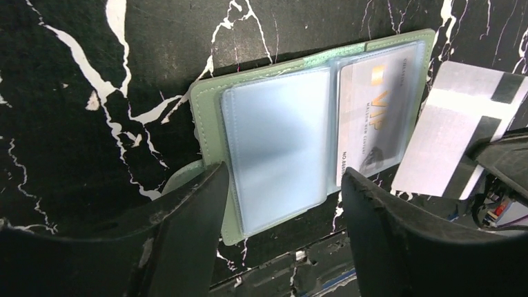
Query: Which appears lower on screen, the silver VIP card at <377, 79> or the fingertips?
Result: the fingertips
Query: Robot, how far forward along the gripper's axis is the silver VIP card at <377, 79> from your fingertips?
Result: 2.2 in
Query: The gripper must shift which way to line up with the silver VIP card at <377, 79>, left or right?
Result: right
